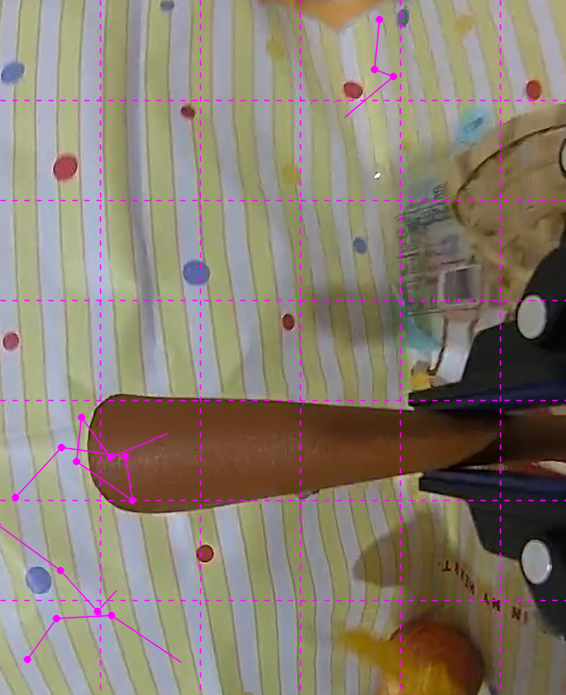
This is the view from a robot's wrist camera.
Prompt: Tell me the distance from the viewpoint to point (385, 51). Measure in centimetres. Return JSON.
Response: {"answer_cm": 33.6}

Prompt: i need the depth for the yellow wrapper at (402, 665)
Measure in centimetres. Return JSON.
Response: {"answer_cm": 31.8}

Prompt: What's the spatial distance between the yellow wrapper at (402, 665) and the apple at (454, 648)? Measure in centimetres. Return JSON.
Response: {"answer_cm": 3.9}

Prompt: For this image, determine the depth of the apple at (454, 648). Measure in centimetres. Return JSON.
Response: {"answer_cm": 31.6}

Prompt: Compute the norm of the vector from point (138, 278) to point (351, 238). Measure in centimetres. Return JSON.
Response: {"answer_cm": 14.4}

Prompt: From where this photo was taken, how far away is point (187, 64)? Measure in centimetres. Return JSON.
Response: {"answer_cm": 28.9}

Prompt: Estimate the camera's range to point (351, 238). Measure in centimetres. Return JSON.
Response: {"answer_cm": 34.7}

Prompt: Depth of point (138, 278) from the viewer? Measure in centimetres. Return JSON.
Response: {"answer_cm": 27.8}

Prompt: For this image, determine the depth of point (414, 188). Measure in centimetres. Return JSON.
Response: {"answer_cm": 33.4}

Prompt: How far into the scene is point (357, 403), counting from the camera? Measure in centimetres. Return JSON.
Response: {"answer_cm": 33.3}

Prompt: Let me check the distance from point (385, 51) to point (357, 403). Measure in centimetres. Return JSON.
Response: {"answer_cm": 25.4}

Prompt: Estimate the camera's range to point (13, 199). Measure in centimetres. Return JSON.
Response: {"answer_cm": 26.1}

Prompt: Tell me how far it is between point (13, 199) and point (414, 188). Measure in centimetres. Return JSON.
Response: {"answer_cm": 24.5}

